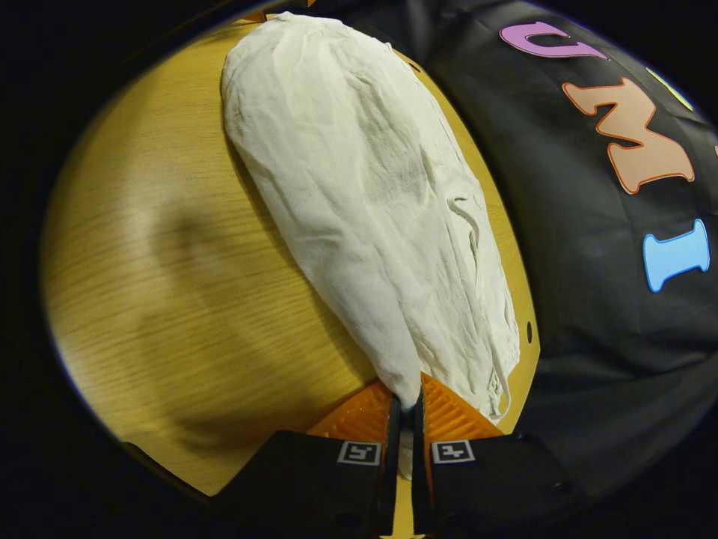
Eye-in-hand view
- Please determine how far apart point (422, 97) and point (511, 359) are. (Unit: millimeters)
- ~514mm
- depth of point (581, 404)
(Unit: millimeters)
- ~376mm
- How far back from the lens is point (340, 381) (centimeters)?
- ~11.4cm
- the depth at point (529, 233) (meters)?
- ~0.494m
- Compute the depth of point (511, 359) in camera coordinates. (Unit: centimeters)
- ~26.3cm
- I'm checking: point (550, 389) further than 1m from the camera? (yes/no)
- no
